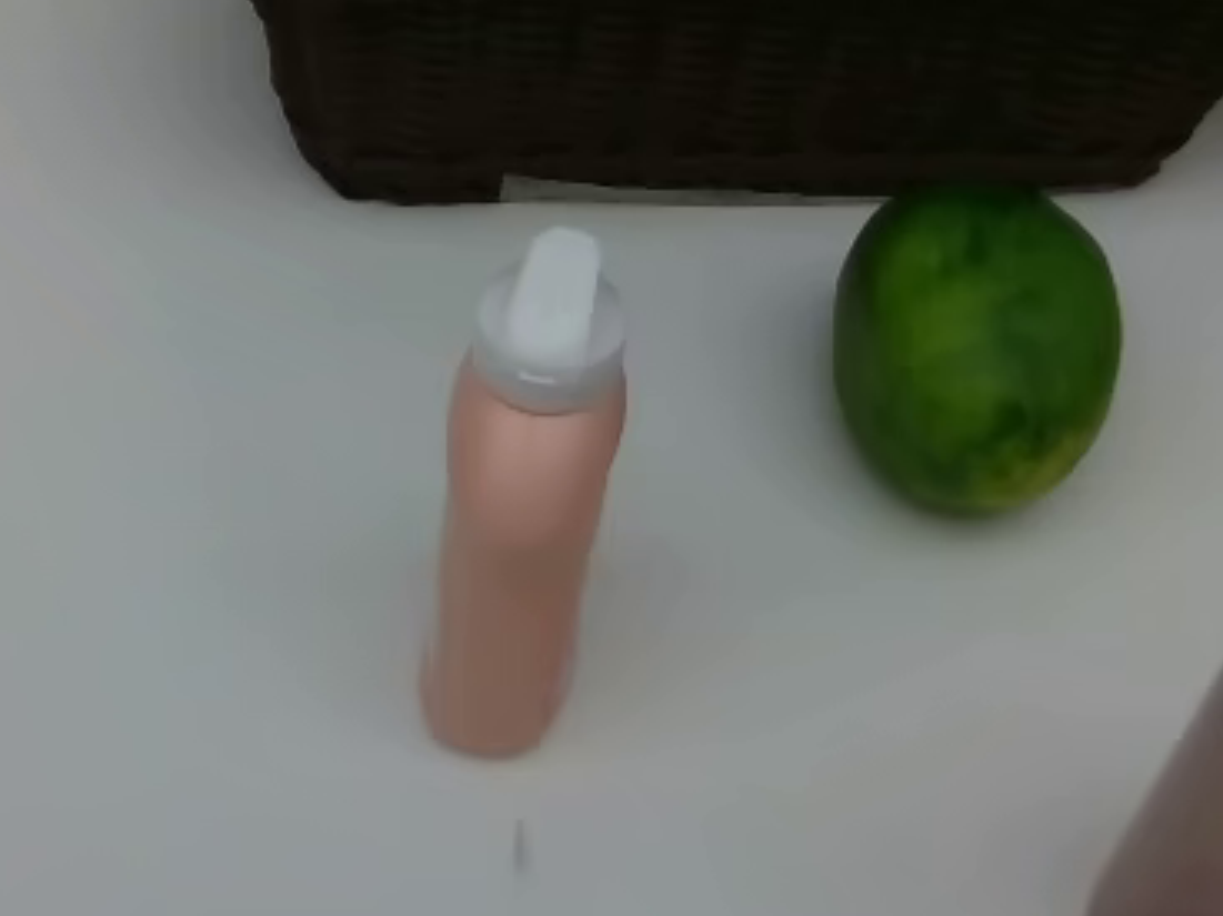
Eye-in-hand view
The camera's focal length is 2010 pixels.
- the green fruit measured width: 2.4 in
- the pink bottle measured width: 1.1 in
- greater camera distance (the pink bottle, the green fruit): the green fruit
